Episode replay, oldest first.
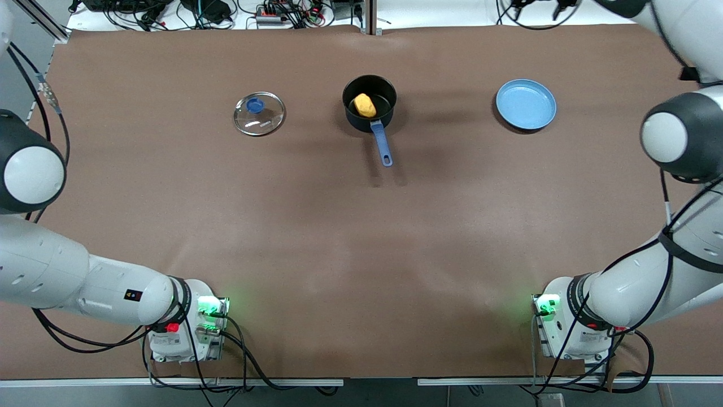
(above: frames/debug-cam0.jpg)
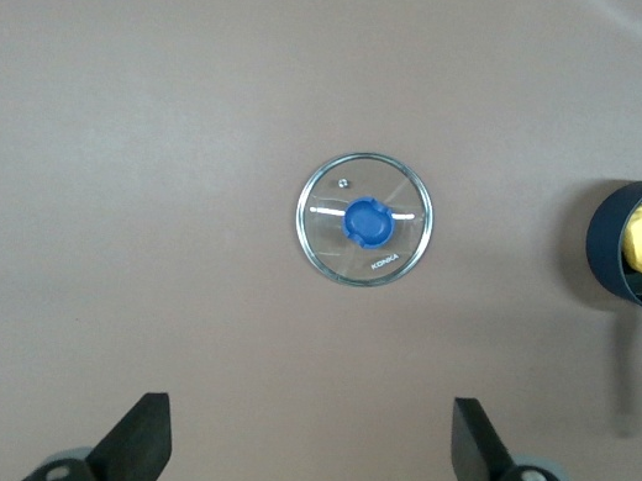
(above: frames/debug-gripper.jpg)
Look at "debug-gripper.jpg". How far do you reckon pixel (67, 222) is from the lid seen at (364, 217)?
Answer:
around 376 mm
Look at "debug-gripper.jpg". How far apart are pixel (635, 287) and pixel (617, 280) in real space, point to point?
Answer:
around 75 mm
